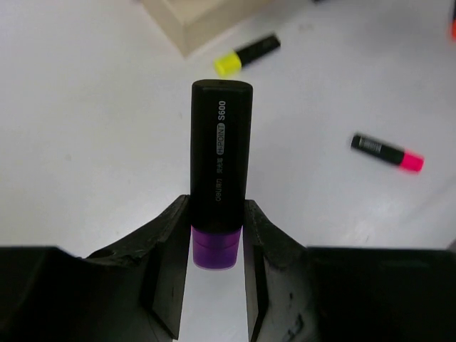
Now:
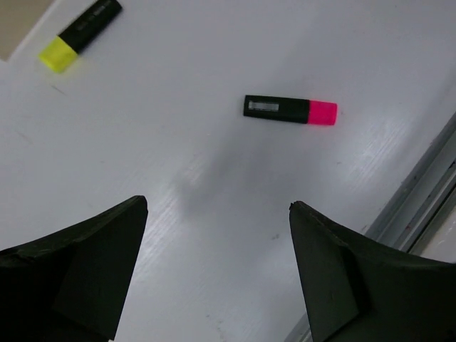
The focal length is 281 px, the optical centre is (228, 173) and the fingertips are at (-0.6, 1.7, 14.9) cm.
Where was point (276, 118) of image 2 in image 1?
[376, 155]
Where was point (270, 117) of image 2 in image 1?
[371, 155]
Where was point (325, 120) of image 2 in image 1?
[413, 167]
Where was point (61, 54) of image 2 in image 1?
[232, 64]
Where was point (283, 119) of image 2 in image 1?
[380, 157]
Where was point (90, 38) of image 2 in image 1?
[252, 59]
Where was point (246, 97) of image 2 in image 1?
[357, 136]
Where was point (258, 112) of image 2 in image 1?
[364, 149]
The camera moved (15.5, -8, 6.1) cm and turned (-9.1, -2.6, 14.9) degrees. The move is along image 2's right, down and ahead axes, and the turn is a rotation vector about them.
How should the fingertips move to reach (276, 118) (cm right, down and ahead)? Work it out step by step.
Same point in image 1: (376, 155)
Lens distortion: small
With the camera's turn undone = (376, 155) rotated by (9.1, 2.6, -14.9) degrees = (382, 67)
Parallax in x = 382 - 276 = 106 px
Pixels from centre = 382 - 228 = 154 px
Depth = (focal length * move right - pixels from centre * move ahead) / parallax = (281 * 15.5 - 154 * 6.1) / 106 = (4355.5 - 939.4) / 106 = 3416.1 / 106 = 32.2 cm
Right of the camera = (x - centre x) * depth / focal length = (276 - 228) * 32.2 / 281 = 5.5 cm
Down from the camera = (y - centre y) * depth / focal length = (118 - 173) * 32.2 / 281 = -6.3 cm
From the fingertips = (right, down, depth) - fingertips = (5.5, -6.3, 32.2) - (-0.6, 1.7, 14.9) = (6.1, -8.0, 17.3) cm
Between the fingers? no
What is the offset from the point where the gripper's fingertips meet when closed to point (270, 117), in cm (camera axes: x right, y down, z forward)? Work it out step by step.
Same point in image 1: (371, 155)
Lens distortion: small
With the camera's turn undone = (371, 155) rotated by (9.1, 2.6, -14.9) degrees = (377, 68)
Parallax in x = 377 - 270 = 107 px
Pixels from centre = 377 - 228 = 149 px
Depth = (focal length * move right - pixels from centre * move ahead) / parallax = (281 * 15.5 - 149 * 6.1) / 107 = (4355.5 - 908.9) / 107 = 3446.6 / 107 = 32.2 cm
Right of the camera = (x - centre x) * depth / focal length = (270 - 228) * 32.2 / 281 = 4.8 cm
Down from the camera = (y - centre y) * depth / focal length = (117 - 173) * 32.2 / 281 = -6.4 cm
From the fingertips = (right, down, depth) - fingertips = (4.8, -6.4, 32.2) - (-0.6, 1.7, 14.9) = (5.4, -8.1, 17.3) cm
Between the fingers? no
